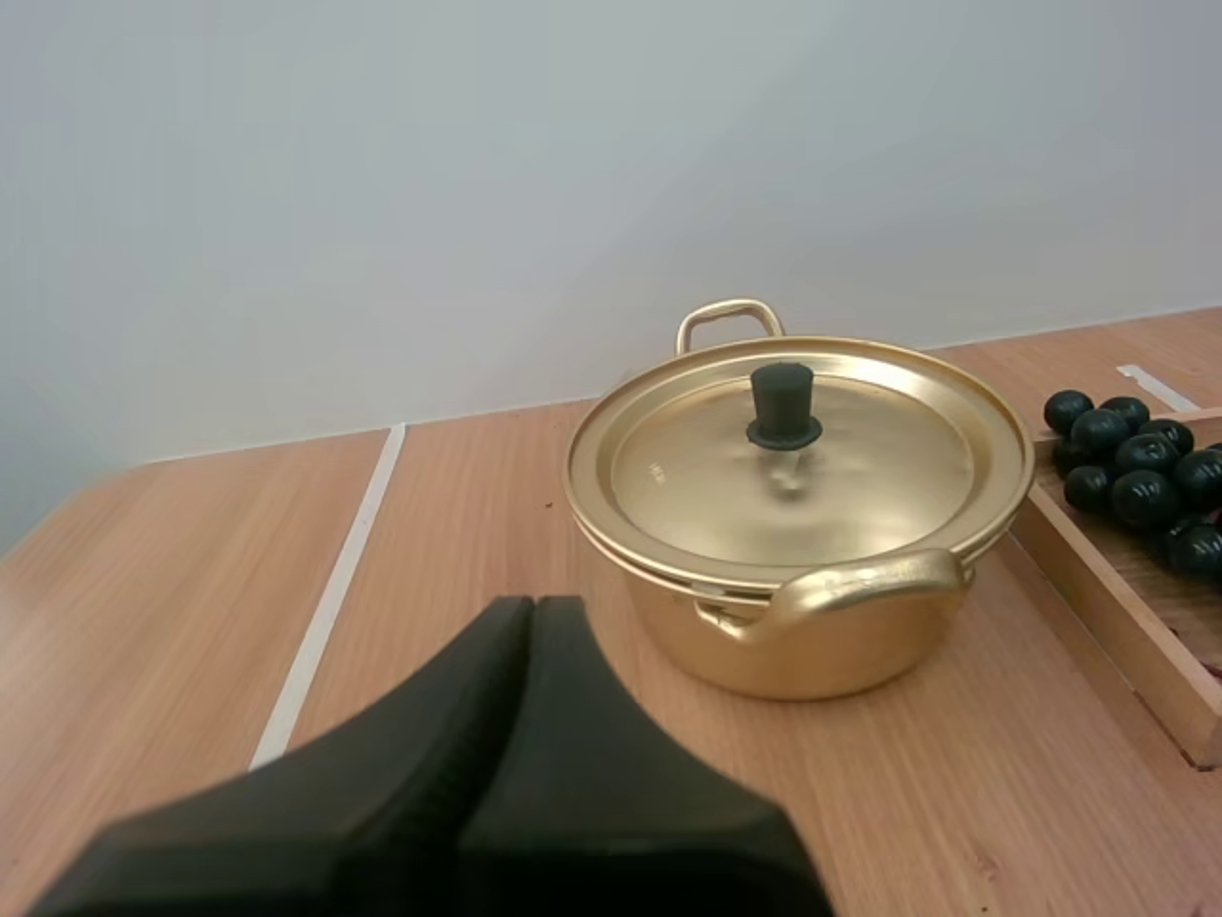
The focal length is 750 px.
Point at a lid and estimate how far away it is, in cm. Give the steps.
Position in the image: (711, 482)
Opposite edges: (570, 496), (1020, 423)
Apparent size = √((1020 - 570)² + (496 - 423)²) = 456 px
True size ≈ 16.6 cm
Depth = focal length × true size / apparent size = 750 × 16.6 / 456 = 27.3 cm
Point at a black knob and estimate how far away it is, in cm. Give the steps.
Position in the image: (783, 386)
Opposite edges: (784, 363), (784, 449)
Apparent size = 449 - 363 = 86 px
True size ≈ 3.2 cm
Depth = focal length × true size / apparent size = 750 × 3.2 / 86 = 27.9 cm
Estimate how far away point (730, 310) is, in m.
0.364
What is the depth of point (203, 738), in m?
0.294
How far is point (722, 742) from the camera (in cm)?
25.9
